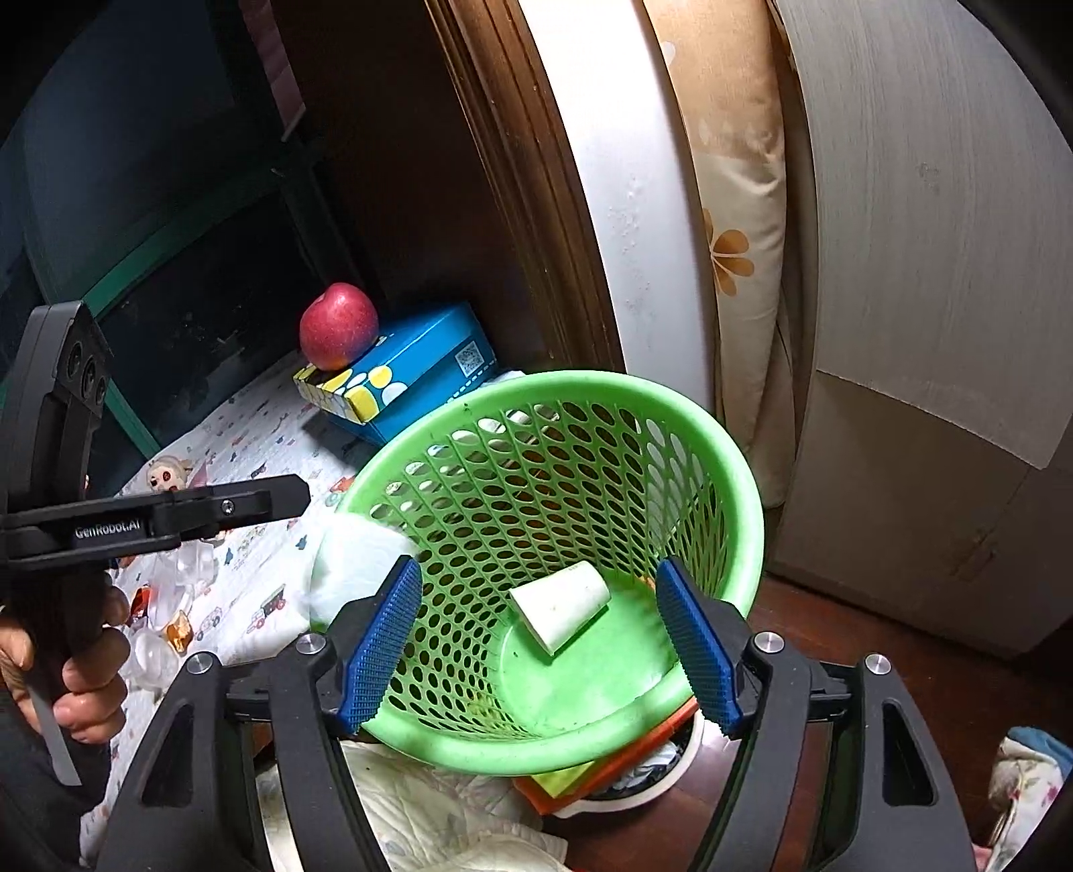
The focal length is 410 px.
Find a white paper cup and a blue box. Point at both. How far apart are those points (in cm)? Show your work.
White paper cup: at (556, 604), depth: about 37.4 cm
Blue box: at (430, 358), depth: about 36.8 cm
Offset across the image: about 25.9 cm
Depth offset = 37.4 - 36.8 = 0.6 cm
Total distance = sqrt(offset across the image^2 + depth offset^2) = sqrt(25.9^2 + 0.6^2) = 25.9 cm
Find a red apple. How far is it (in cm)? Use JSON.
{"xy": [341, 325], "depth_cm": 35.2}
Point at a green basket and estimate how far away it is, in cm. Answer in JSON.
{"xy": [530, 476], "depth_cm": 36.2}
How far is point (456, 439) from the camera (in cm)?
32.7
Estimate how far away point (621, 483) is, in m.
0.339
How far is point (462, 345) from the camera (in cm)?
39.7
